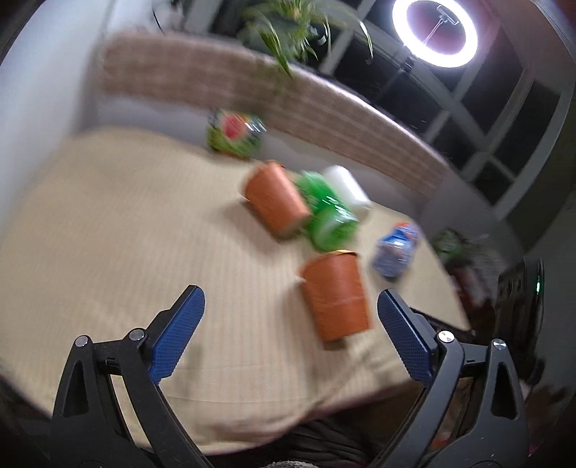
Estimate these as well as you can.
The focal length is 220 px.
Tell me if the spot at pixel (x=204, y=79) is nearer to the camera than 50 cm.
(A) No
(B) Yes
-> B
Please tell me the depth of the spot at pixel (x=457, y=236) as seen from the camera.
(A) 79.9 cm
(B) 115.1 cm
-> A
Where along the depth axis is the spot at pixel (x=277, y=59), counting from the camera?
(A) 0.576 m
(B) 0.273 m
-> B
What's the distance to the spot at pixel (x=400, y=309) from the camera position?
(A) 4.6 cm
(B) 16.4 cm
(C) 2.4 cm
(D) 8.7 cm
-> D
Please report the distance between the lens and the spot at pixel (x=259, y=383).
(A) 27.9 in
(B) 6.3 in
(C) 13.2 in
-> B
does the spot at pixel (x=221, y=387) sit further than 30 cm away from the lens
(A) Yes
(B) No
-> B
